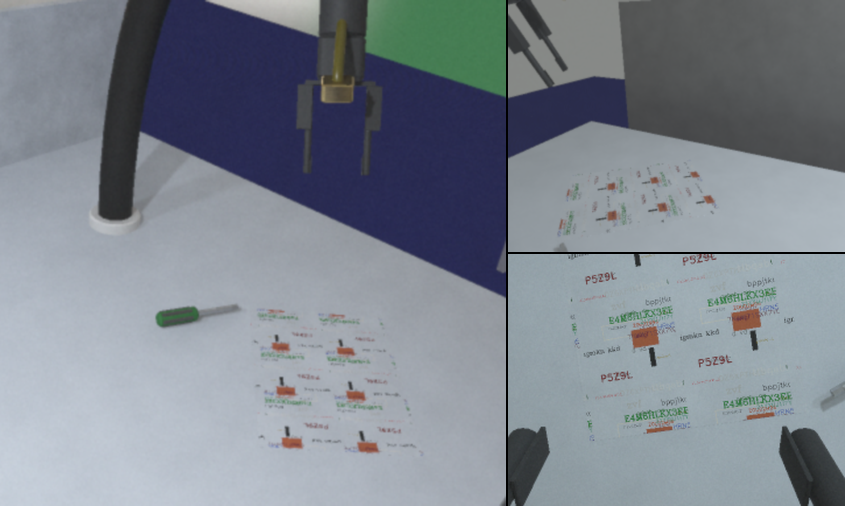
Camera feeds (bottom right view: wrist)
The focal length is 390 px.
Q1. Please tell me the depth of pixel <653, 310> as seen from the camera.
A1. 372 mm from the camera.

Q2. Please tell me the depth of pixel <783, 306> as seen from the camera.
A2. 356 mm from the camera.

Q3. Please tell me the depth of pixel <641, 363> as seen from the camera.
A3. 375 mm from the camera.

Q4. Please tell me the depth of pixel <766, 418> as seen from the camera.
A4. 361 mm from the camera.

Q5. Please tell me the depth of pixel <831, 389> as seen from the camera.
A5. 340 mm from the camera.

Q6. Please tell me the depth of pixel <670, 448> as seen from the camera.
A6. 374 mm from the camera.

